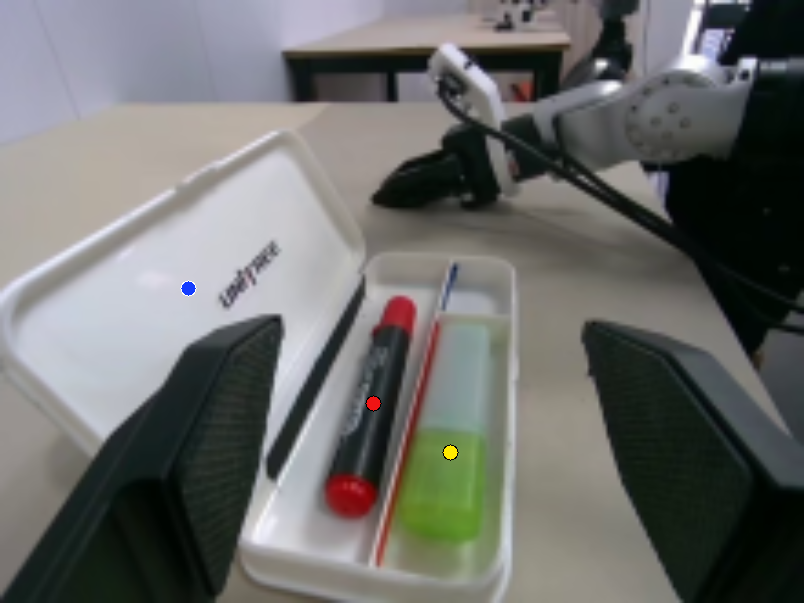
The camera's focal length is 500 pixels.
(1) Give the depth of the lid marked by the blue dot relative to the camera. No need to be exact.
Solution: 18 centimetres
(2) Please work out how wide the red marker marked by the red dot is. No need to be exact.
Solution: 2 centimetres
